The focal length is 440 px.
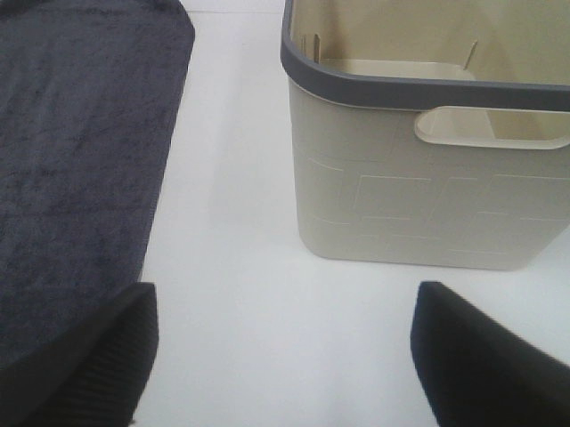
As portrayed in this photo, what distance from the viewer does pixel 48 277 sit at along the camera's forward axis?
396 millimetres

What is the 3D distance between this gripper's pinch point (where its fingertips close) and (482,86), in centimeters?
17.4

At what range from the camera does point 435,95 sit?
0.237m

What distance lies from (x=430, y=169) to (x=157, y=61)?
1.419 feet

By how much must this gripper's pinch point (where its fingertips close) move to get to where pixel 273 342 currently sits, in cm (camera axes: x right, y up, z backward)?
(-0.9, -8.7, -24.4)

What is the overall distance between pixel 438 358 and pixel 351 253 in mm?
292

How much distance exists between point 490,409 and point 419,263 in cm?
33.4

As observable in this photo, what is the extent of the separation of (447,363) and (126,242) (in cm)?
36.9

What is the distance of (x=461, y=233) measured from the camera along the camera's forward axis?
0.354 m

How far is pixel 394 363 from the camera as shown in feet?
1.165

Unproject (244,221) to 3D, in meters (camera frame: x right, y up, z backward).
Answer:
(-0.040, -0.023, -0.437)

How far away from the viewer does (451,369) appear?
0.098 meters

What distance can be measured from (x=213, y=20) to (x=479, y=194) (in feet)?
1.627

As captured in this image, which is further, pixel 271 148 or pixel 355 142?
pixel 271 148

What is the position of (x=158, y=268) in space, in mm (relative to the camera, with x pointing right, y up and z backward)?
(-115, -63, -404)

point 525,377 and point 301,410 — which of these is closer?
point 525,377

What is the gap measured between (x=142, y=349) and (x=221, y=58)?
54.3cm

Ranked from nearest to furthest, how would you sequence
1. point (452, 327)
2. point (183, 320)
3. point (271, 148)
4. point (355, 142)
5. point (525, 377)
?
point (525, 377) → point (452, 327) → point (355, 142) → point (183, 320) → point (271, 148)

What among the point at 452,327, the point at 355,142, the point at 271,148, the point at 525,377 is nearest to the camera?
the point at 525,377

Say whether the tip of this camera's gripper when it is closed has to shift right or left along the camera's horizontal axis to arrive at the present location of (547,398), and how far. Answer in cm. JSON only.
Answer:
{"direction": "right", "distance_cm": 3.9}

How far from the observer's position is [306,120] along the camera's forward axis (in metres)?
0.279

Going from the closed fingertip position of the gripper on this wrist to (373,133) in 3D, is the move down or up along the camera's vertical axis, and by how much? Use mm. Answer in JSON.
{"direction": "up", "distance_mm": 70}

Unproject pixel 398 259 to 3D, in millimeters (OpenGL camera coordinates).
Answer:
(101, -55, -399)

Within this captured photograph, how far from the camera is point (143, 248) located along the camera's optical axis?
41.6cm

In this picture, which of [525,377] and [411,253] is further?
[411,253]

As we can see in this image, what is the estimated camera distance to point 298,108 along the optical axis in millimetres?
279

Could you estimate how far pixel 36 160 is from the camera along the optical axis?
482 millimetres
